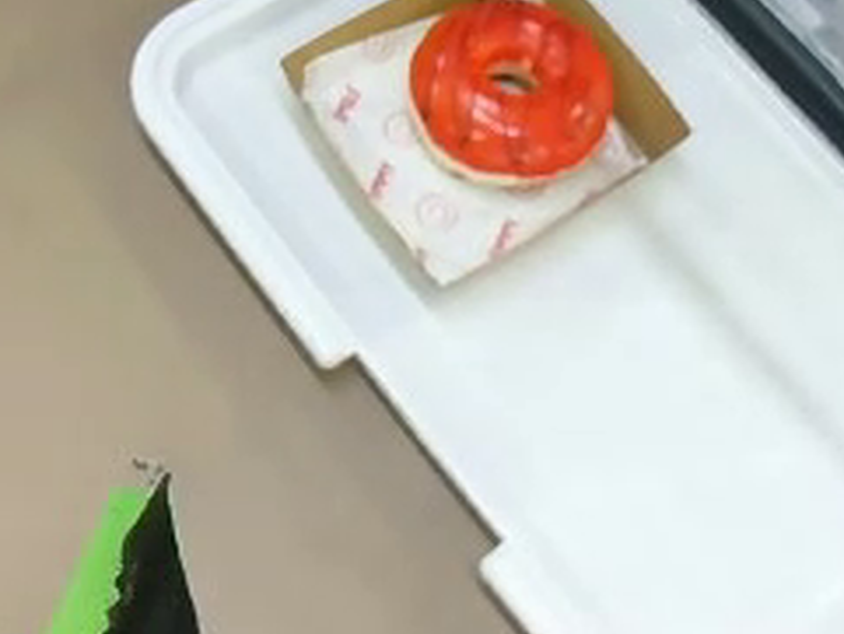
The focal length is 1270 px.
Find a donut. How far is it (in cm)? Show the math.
Pixel: (513, 92)
Endpoints: (411, 91), (611, 91)
Apparent span = 611 - 411 = 200 px
True span: about 9.0 cm
Depth = focal length * true span / apparent span = 1270 * 9.0 / 200 = 57.1 cm
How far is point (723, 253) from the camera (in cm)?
57.2
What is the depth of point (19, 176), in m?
0.546
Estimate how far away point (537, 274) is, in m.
0.554
